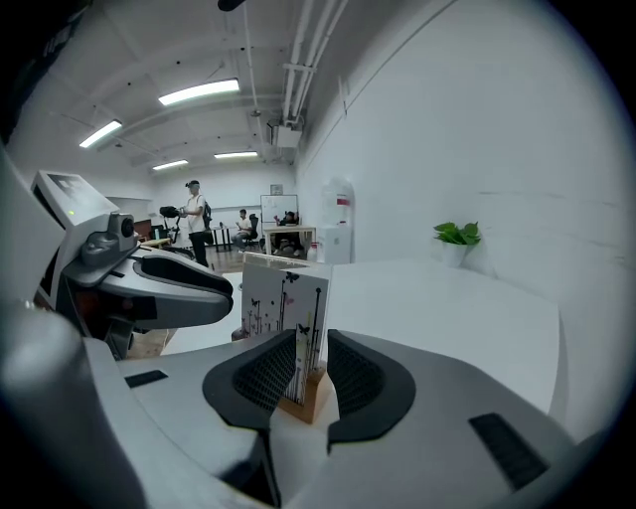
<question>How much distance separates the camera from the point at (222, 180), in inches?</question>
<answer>about 160.4in</answer>
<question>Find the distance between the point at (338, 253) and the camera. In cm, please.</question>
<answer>about 141.4cm</answer>
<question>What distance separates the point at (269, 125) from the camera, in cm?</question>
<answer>about 227.6cm</answer>
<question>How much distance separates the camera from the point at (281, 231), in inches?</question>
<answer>about 104.9in</answer>
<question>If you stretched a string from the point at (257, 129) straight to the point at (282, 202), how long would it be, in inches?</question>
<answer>about 82.9in</answer>
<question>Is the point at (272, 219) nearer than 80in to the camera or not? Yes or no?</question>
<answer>no</answer>
